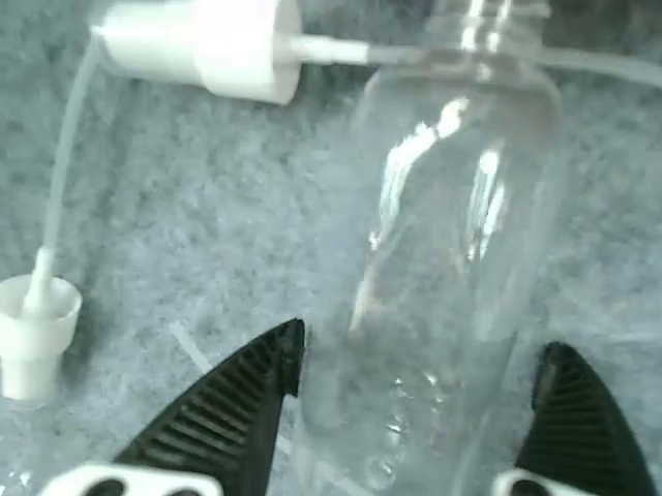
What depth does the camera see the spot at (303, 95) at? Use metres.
I'd say 0.110 m.
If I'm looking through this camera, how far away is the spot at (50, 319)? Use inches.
I'd say 5.5 in.
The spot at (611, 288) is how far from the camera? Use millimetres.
Roughly 99 mm.
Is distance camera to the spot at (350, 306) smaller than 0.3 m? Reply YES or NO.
YES
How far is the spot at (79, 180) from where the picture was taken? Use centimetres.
It's 14.0 cm away.
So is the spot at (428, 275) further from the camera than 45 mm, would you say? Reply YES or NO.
YES
